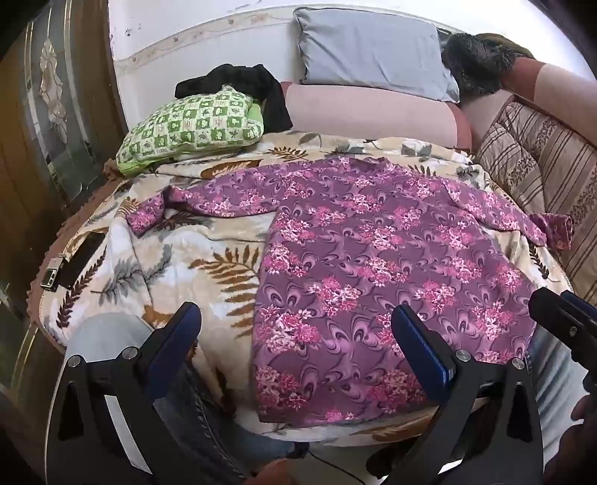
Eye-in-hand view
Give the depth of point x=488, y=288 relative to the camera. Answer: Approx. 25.8 centimeters
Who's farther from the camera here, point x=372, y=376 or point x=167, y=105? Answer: Point x=167, y=105
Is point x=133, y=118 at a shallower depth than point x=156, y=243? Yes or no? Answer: No
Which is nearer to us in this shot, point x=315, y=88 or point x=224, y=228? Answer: Point x=224, y=228
